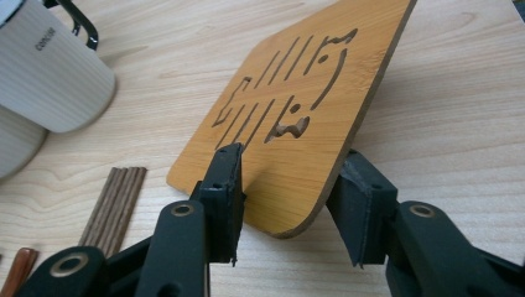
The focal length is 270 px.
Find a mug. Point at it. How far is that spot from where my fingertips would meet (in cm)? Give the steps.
Where the fingertips would meet: at (282, 164), depth ≈ 11.2 cm
Mug: at (57, 79), depth ≈ 22.2 cm
Forward = object depth - fingertip depth = 22.2 - 11.2 = 11.0 cm
Right of the fingertips ≈ -17.9 cm
Down from the fingertips ≈ -6.4 cm
Straight-line distance = √(forward² + right² + down²) = √(11.0² + (-17.9)² + (-6.4)²) = 22.0 cm
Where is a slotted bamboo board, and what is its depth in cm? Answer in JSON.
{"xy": [289, 109], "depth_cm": 12.1}
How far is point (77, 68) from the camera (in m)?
0.23
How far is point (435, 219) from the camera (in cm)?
6.4
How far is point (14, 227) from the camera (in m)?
0.22
